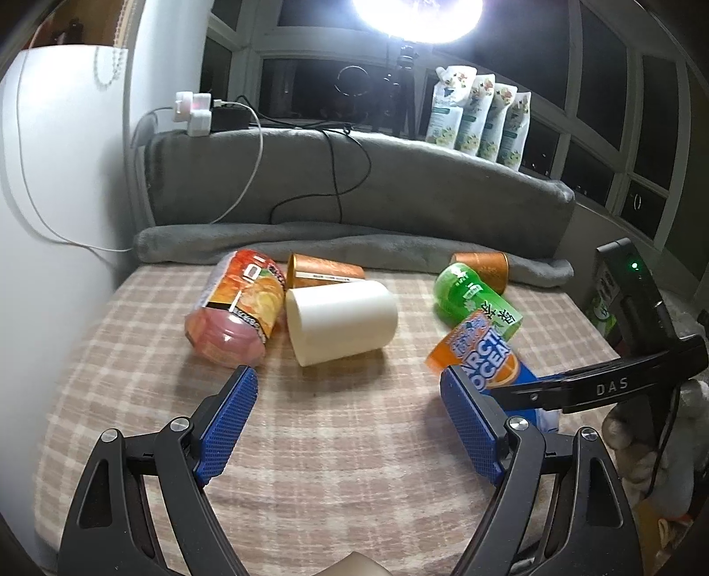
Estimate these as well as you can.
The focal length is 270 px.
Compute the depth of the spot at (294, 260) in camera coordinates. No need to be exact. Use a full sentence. The camera sees the spot at (294, 260) at a depth of 0.28 metres.
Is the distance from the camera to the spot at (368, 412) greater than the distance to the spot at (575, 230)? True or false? false
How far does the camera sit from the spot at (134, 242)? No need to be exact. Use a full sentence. The z-distance from the camera to the spot at (134, 242) is 0.32 metres.
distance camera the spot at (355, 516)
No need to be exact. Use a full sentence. Seen from the camera, the spot at (355, 516) lies at a depth of 0.14 metres.
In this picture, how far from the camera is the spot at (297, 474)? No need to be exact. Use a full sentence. The spot at (297, 474) lies at roughly 0.16 metres from the camera.
